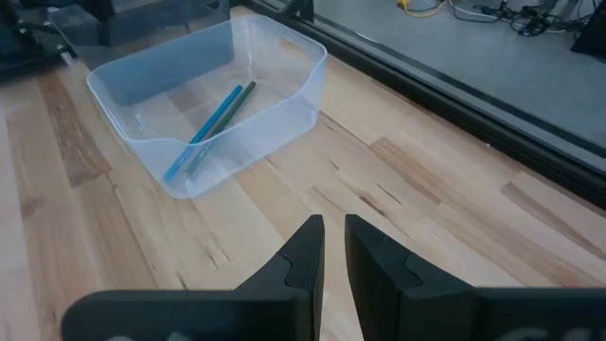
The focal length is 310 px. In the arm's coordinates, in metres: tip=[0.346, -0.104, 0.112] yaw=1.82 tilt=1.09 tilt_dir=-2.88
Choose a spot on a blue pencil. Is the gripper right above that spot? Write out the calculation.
Blue pencil: at (204, 129)
Where the gripper would land: (323, 329)
Offset right in the image ~ -0.121 m
Offset up in the image ~ 0.199 m
Image right, in the arm's axes = (cos(yaw), sin(yaw)) = (cos(1.82), sin(1.82)) = (-0.247, 0.969)
Image up, in the arm's axes = (-sin(yaw), cos(yaw)) = (-0.969, -0.247)
Move = offset right * image right + offset up * image up = -0.121 * (-0.247, 0.969) + 0.199 * (-0.969, -0.247) = (-0.163, -0.166) m
Goal = tip + move = (0.346, -0.104) + (-0.163, -0.166) = (0.183, -0.270) m
Length of the move = sqrt((-0.163)**2 + (-0.166)**2) = 0.233 m
Lined up (within 0.02 m)? 0.233 >= 0.02, so no
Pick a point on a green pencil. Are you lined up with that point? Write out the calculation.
Green pencil: at (196, 161)
Where the gripper would land: (323, 329)
Offset right in the image ~ -0.103 m
Offset up in the image ~ 0.120 m
Image right, in the arm's axes = (cos(yaw), sin(yaw)) = (cos(1.82), sin(1.82)) = (-0.247, 0.969)
Image up, in the arm's axes = (-sin(yaw), cos(yaw)) = (-0.969, -0.247)
Move = offset right * image right + offset up * image up = -0.103 * (-0.247, 0.969) + 0.120 * (-0.969, -0.247) = (-0.091, -0.129) m
Goal = tip + move = (0.346, -0.104) + (-0.091, -0.129) = (0.255, -0.233) m
Length of the move = sqrt((-0.091)**2 + (-0.129)**2) = 0.158 m
Lined up (within 0.02 m)? 0.158 >= 0.02, so no
